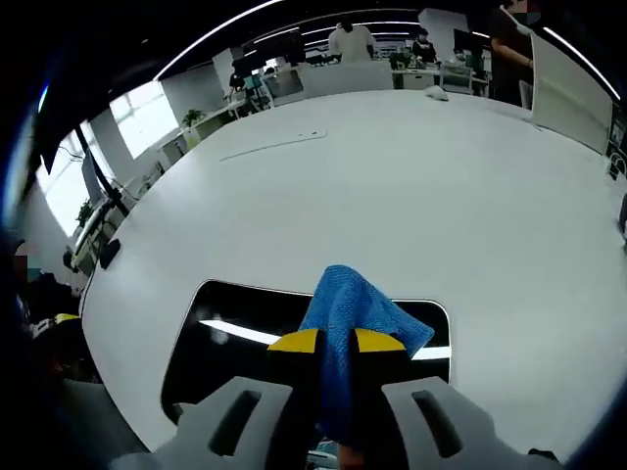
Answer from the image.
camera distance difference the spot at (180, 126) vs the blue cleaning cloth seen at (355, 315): 139.2 inches
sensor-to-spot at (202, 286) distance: 7.4 inches
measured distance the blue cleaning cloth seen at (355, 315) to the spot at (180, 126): 228.4 inches
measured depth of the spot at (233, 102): 128.7 inches
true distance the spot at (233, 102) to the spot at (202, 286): 179.4 inches
